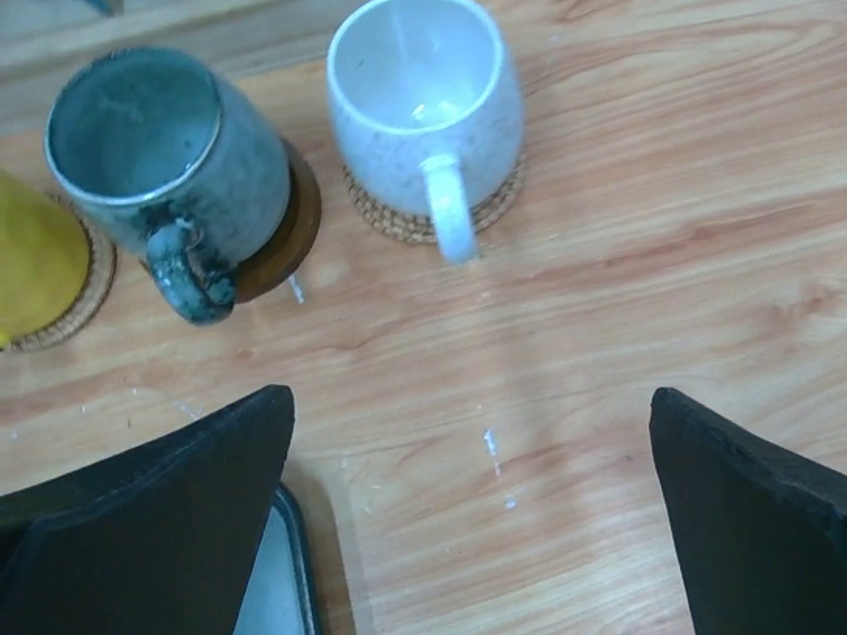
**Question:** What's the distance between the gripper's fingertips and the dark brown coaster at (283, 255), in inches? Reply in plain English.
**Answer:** The distance separating the dark brown coaster at (283, 255) from the fingertips is 8.9 in.

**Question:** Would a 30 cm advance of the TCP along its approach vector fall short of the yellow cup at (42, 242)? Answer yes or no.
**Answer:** No.

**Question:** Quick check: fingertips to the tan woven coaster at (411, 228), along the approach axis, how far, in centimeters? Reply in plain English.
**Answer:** The approach-axis offset between the TCP and the tan woven coaster at (411, 228) is 18.1 cm.

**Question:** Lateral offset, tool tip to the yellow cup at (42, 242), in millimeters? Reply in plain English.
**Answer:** The TCP must translate sideways to align with the yellow cup at (42, 242), by 222 mm left.

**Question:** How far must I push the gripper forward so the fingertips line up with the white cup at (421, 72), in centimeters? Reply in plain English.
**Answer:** For the fingertips to be even with the white cup at (421, 72), the arm must advance 21.8 cm.

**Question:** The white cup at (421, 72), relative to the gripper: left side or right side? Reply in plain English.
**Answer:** Measured against the claw, the white cup at (421, 72) lies left.

